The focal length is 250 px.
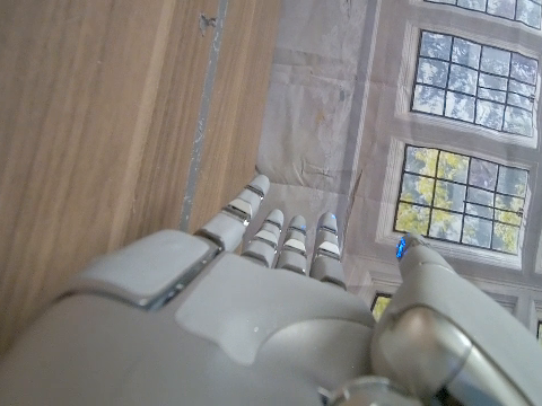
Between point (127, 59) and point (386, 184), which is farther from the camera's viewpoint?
point (386, 184)

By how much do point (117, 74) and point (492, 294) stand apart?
62.8 cm

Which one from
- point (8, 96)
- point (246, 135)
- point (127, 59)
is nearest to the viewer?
point (8, 96)

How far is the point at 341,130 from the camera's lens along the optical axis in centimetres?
49.5

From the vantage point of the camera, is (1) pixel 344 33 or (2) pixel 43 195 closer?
(2) pixel 43 195

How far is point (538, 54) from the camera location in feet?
1.548

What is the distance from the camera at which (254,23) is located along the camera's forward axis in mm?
380

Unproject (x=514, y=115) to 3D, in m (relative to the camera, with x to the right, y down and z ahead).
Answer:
(0.508, -0.170, 0.460)

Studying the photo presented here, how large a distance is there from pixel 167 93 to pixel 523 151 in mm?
648

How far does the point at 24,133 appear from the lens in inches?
4.31

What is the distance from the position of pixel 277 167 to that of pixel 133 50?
0.364m

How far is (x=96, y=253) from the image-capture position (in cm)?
15.0

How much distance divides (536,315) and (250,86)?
672mm

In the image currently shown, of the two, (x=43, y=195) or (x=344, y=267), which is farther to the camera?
(x=344, y=267)

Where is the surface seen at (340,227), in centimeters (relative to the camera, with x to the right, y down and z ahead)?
(13.6, 4.3, 47.0)

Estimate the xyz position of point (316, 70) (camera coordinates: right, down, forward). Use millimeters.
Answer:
(99, -255, 522)

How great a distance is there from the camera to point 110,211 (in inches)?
6.13

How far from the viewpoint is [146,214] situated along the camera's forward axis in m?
0.188

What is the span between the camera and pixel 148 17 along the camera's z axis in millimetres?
166

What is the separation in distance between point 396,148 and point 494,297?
332 mm

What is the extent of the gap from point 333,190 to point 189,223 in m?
0.307

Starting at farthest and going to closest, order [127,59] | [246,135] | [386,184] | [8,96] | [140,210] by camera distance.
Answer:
[386,184], [246,135], [140,210], [127,59], [8,96]

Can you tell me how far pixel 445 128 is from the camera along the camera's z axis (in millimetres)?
466
